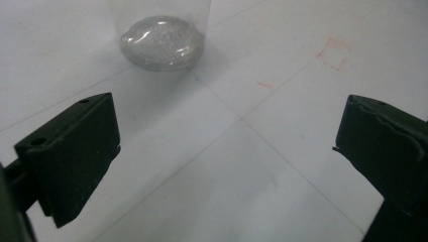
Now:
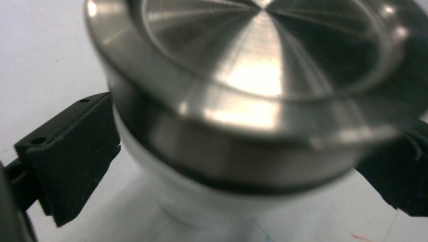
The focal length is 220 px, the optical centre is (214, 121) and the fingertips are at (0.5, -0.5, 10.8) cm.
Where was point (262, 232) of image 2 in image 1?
[193, 75]
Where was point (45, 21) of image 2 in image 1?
out of view
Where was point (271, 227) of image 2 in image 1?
[200, 73]
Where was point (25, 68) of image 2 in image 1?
out of view
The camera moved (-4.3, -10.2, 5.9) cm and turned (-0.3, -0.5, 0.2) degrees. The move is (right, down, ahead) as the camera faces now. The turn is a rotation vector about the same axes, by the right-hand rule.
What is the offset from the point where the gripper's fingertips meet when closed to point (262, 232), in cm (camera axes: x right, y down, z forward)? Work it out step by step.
Same point in image 1: (193, 75)
Lens distortion: small
Corrected for the turn = (193, 75) rotated by (0.3, 0.5, -0.2) degrees = (195, 74)
Parallax in y = 74 - 232 = -158 px
Pixels from centre = 74 - 121 = -47 px
Depth = (focal length * move down - pixels from centre * move ahead) / parallax = (220 * (-10.2) - (-47) * 5.9) / (-158) = (-2244 - (-277.3)) / (-158) = -1966.7 / (-158) = 12.4 cm
Right of the camera = (x - centre x) * depth / focal length = (262 - 214) * 12.4 / 220 = 2.7 cm
Down from the camera = (y - centre y) * depth / focal length = (232 - 121) * 12.4 / 220 = 6.3 cm
Offset = (right, down, depth) - fingertips = (2.7, 6.3, 12.4) - (0.5, -0.5, 10.8) = (2.2, 6.8, 1.6) cm
Between the fingers? no
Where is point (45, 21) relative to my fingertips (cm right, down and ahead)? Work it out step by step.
Same point in image 1: out of view, so can't triangulate
Depth ≈ 18.0 cm
Right of the camera = (x - centre x) * depth / focal length = (45 - 214) * 18.0 / 220 = -13.8 cm
Down from the camera = (y - centre y) * depth / focal length = (21 - 121) * 18.0 / 220 = -8.2 cm
Offset = (right, down, depth) - fingertips = (-13.8, -8.2, 18.0) - (0.5, -0.5, 10.8) = (-14.3, -7.7, 7.2) cm
Between the fingers? no
